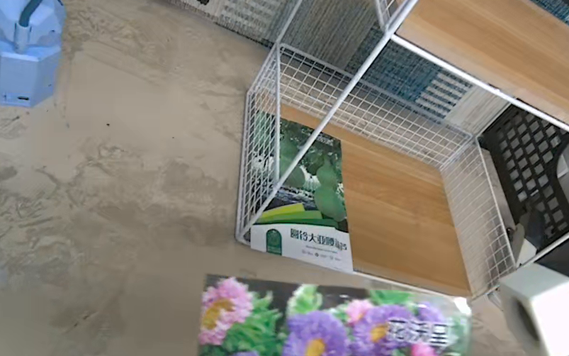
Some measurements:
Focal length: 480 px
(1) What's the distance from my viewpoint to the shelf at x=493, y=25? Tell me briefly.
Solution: I'd say 35.9 cm.
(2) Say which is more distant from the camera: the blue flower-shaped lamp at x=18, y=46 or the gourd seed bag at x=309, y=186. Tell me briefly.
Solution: My answer is the gourd seed bag.
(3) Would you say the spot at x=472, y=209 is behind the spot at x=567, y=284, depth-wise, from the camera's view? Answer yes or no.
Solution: Yes.
